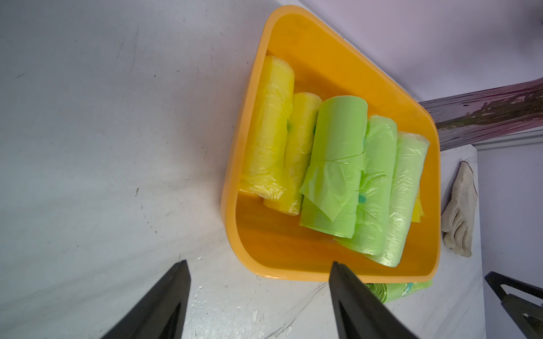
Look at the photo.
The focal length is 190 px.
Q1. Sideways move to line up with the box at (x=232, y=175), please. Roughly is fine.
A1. Left: 3 cm.

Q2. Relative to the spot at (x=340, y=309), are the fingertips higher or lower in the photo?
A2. Higher.

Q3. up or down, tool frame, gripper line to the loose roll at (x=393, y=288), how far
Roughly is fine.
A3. Down: 17 cm.

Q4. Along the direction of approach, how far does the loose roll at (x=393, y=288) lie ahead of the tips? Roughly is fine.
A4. About 10 cm.

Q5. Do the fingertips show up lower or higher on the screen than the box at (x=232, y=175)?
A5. Lower.

